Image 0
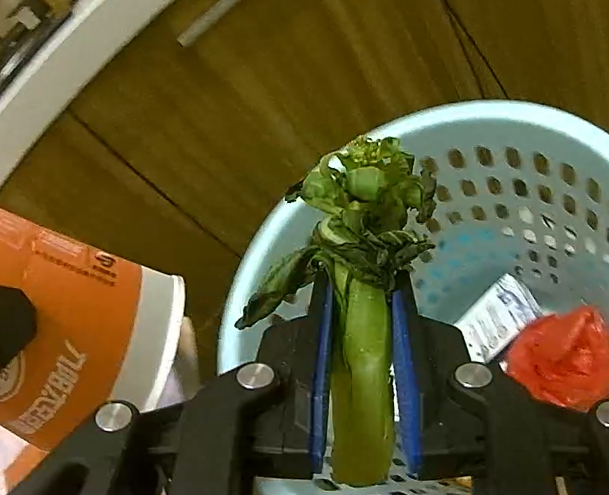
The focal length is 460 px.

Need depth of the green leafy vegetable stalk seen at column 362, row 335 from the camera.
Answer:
The green leafy vegetable stalk seen at column 362, row 335 sits about 10.6 cm away.
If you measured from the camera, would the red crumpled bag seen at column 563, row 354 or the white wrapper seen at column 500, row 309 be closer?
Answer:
The red crumpled bag.
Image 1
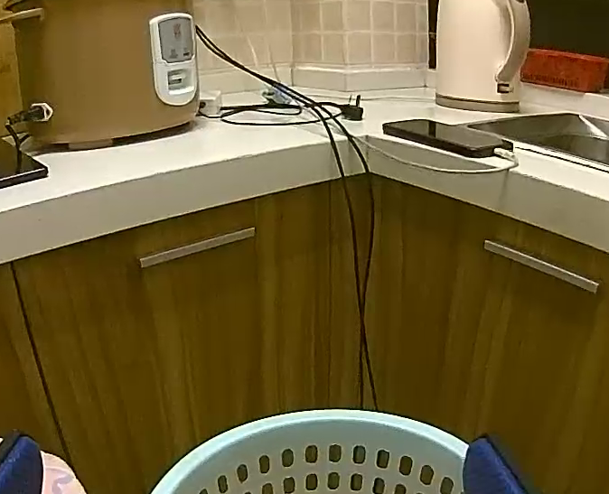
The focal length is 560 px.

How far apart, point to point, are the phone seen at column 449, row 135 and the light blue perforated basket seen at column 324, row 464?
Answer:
They're about 38.5 cm apart.
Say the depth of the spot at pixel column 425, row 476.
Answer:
It's roughly 41.3 cm from the lens.
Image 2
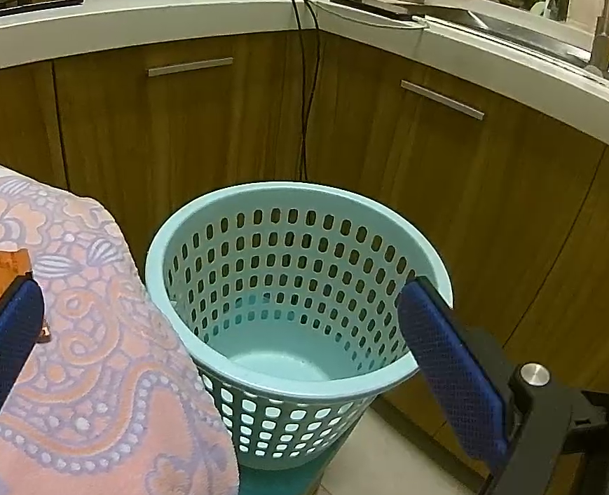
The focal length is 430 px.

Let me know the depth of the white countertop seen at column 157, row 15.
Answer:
The depth is 46.5 cm.
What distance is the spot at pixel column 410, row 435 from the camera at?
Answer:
Approximately 94.7 cm.
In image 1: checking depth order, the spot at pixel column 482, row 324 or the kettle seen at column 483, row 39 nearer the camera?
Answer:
Pretty sure it's the spot at pixel column 482, row 324.
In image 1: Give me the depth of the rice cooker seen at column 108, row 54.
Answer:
The camera is 62.3 cm from the rice cooker seen at column 108, row 54.
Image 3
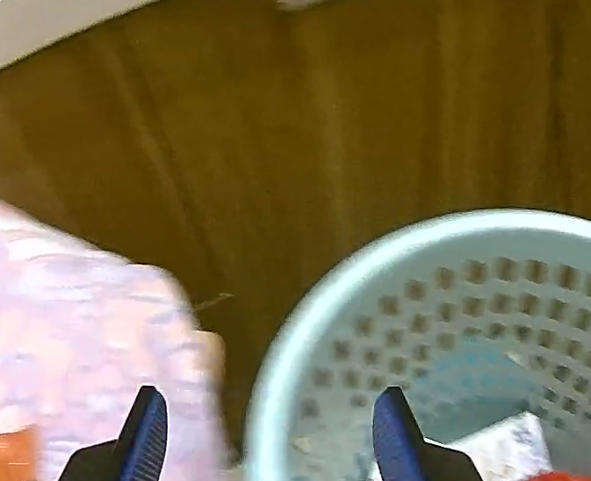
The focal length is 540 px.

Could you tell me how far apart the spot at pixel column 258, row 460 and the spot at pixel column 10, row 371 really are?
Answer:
I'd say 12.5 cm.
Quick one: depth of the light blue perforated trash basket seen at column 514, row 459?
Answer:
Somewhere near 36.9 cm.
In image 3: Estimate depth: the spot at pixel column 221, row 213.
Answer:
Looks like 52.4 cm.
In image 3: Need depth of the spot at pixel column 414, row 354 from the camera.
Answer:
35.7 cm, roughly.
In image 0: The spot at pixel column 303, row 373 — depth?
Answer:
That's 8.5 cm.
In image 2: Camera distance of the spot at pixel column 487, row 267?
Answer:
Roughly 62.0 cm.
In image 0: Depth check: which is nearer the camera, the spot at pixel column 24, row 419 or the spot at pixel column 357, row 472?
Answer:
Going with the spot at pixel column 357, row 472.
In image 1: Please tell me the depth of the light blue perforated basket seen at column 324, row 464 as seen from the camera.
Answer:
That's 44.3 cm.
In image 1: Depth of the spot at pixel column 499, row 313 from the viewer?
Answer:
59.9 cm.
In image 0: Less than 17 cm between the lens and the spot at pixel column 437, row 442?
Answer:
yes
